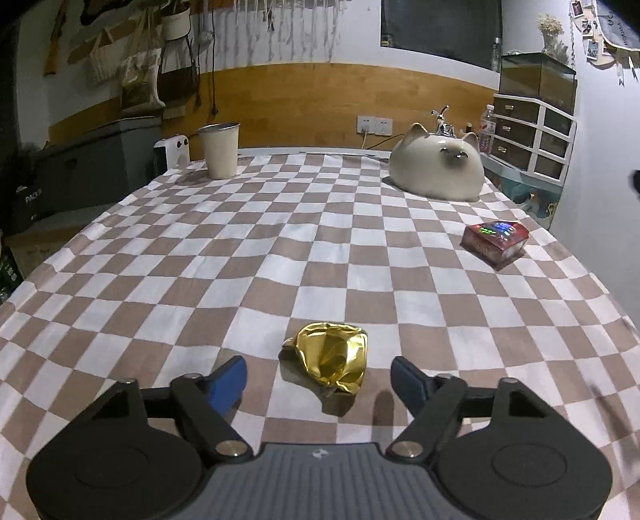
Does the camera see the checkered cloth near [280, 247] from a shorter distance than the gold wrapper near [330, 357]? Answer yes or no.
no
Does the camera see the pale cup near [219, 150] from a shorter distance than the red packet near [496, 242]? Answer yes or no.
no
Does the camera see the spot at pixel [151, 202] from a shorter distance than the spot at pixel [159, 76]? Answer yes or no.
yes
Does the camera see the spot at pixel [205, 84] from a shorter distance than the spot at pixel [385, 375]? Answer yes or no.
no
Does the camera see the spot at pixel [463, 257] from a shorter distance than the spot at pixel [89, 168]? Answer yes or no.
yes
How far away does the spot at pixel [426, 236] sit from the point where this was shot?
13.0 inches
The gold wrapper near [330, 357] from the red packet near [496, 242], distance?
9.5 inches
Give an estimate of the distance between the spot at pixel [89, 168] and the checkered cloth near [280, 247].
54.5 inches
